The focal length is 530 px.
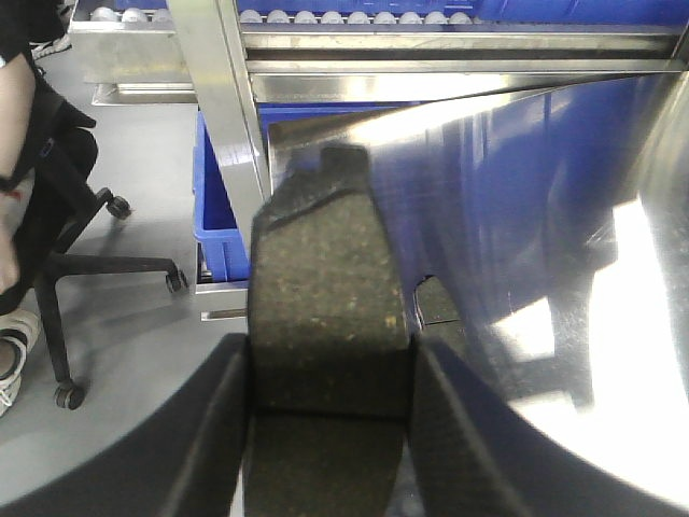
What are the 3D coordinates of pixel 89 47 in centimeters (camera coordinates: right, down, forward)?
(-26.9, -20.6, 59.0)

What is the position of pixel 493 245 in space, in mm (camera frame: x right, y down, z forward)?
(156, 10, 522)

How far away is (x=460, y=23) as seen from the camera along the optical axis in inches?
28.16

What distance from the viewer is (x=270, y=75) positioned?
2.006 feet

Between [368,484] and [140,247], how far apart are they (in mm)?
1509

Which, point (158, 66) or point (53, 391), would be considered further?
point (53, 391)

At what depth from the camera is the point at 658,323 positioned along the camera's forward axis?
461 millimetres

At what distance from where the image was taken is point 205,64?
57.0cm

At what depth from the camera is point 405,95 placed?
0.660 meters

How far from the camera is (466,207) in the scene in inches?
21.88

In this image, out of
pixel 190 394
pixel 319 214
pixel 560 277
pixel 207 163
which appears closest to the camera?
pixel 190 394

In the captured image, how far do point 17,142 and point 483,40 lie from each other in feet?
2.079

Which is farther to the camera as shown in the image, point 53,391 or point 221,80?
point 53,391

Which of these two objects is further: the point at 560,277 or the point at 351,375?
the point at 560,277

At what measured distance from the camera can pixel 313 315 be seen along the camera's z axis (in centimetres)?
10.7

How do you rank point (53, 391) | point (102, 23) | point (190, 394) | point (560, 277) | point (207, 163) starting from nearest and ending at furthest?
point (190, 394)
point (560, 277)
point (102, 23)
point (207, 163)
point (53, 391)

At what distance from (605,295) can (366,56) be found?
0.379 meters

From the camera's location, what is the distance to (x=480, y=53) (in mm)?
677

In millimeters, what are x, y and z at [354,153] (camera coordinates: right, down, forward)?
(5, -19, 126)

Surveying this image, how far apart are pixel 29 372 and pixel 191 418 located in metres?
1.464

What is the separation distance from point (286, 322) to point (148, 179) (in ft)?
5.534

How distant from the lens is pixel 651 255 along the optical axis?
1.657 feet

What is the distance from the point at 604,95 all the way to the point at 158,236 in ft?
4.025
